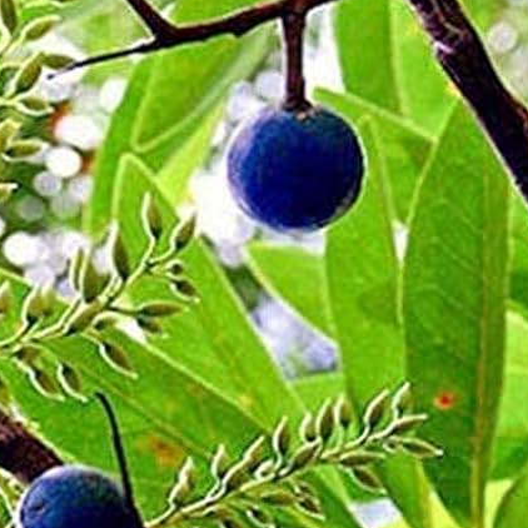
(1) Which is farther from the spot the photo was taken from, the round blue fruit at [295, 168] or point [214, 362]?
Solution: Point [214, 362]
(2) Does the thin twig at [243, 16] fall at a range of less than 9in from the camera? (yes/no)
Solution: No
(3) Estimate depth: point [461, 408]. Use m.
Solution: 0.81m
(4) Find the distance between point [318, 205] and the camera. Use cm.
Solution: 57cm
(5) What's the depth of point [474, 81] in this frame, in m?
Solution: 0.53m
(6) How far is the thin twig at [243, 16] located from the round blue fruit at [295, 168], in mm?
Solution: 45mm
